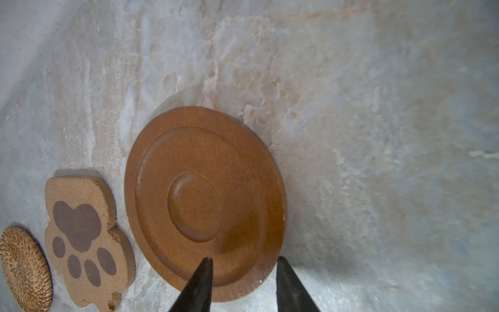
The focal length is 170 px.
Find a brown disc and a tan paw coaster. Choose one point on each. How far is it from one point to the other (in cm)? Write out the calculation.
Brown disc: pixel (205, 196), depth ≈ 10.3 cm
Tan paw coaster: pixel (89, 249), depth ≈ 15.2 cm
Difference across the image ≈ 12.2 cm
Depth difference = 15.2 - 10.3 = 4.9 cm
Straight-line distance = sqrt(difference across the image^2 + depth difference^2) = sqrt(12.2^2 + 4.9^2) = 13.1 cm
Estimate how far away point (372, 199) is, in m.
0.080
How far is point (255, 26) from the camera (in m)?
0.088
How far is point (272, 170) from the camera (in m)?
0.087
